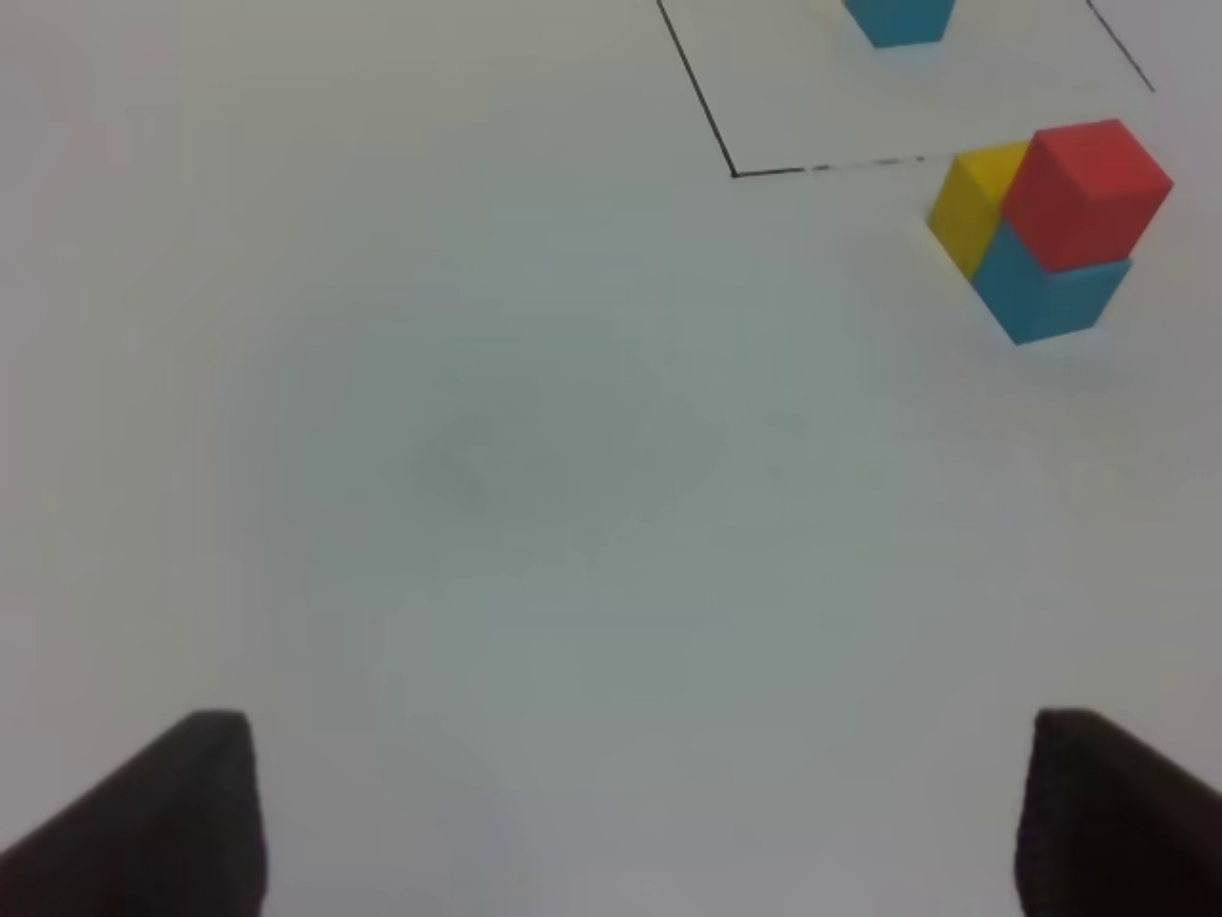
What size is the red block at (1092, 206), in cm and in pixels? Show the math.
Real size ≈ 5.9 cm
Opposite edges: (1034, 138), (1131, 251)
Apparent size = √((1131 - 1034)² + (251 - 138)²) = 149 px
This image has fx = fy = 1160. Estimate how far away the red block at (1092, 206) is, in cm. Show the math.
Distance from the camera = focal length · real size / apparent size = 1160 · 5.9 / 149 = 45.9 cm
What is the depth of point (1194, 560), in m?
0.43
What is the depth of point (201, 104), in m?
0.54
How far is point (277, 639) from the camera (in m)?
0.38
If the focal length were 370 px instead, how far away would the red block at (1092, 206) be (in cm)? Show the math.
Distance from the camera = focal length · real size / apparent size = 370 · 5.9 / 149 = 14.7 cm
